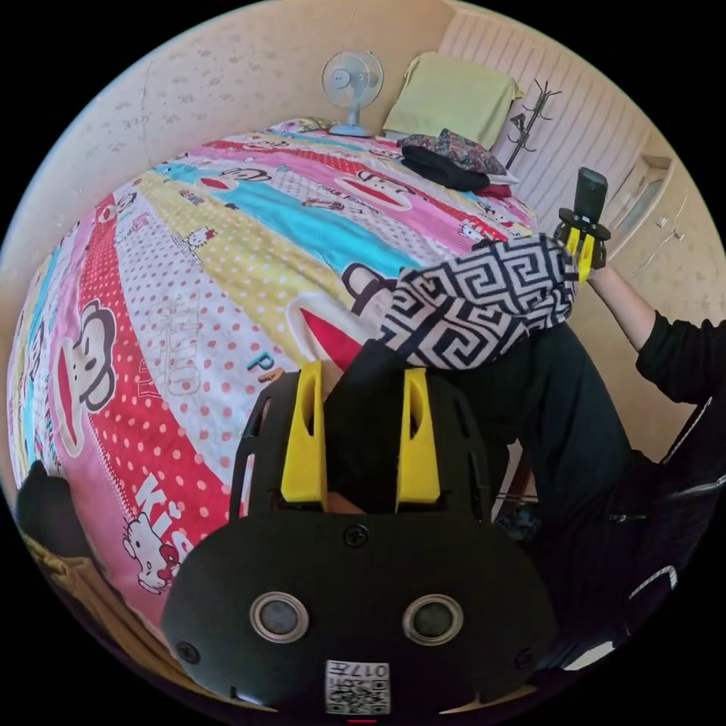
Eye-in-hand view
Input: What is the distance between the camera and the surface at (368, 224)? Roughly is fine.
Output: 32 cm
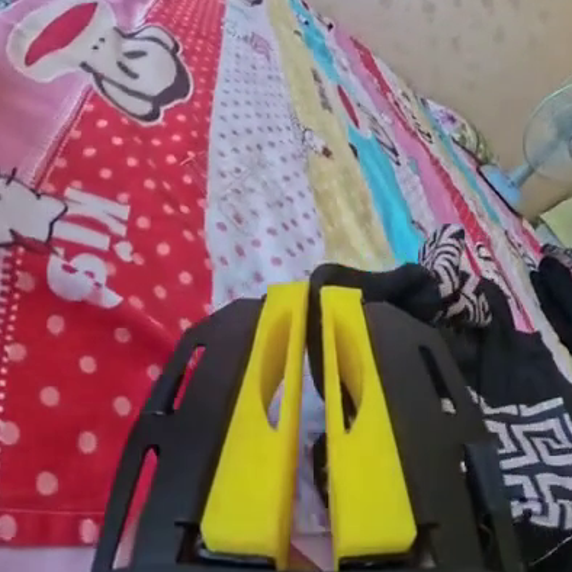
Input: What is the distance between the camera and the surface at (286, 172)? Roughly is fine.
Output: 41 cm
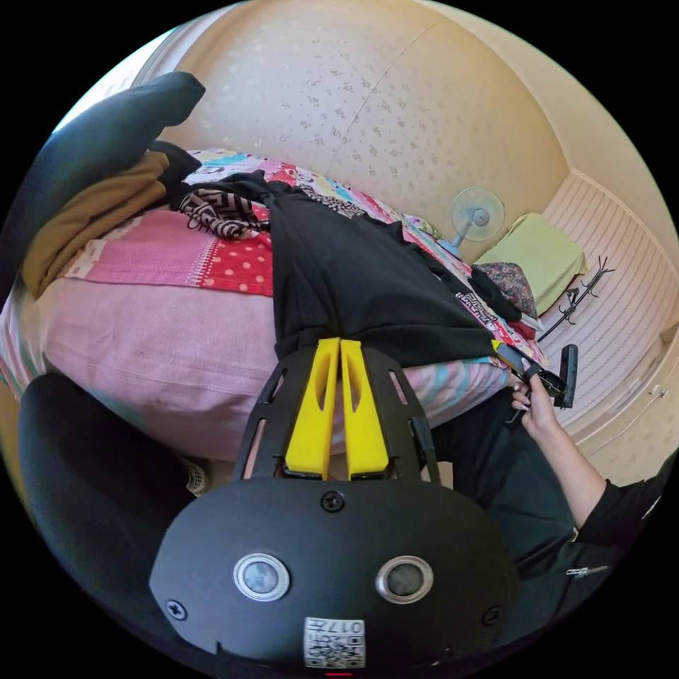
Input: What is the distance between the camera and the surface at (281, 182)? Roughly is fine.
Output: 46 cm
